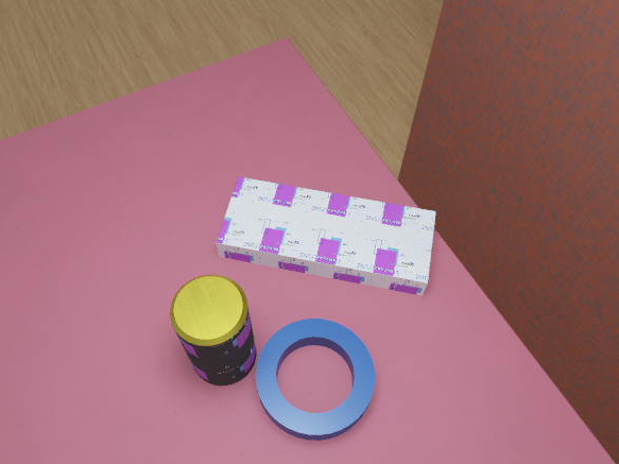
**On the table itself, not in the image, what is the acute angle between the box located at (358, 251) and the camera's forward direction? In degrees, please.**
80

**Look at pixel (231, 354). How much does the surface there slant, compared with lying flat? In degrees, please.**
90

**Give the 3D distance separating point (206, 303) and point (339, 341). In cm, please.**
15

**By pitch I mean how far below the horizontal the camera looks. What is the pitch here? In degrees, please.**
58

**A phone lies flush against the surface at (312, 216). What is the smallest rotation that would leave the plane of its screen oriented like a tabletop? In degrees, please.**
0

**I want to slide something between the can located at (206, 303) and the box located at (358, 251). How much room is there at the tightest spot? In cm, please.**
8

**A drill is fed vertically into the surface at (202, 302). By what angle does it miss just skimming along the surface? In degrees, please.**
90

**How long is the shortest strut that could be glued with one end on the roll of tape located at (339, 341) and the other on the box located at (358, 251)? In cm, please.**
6

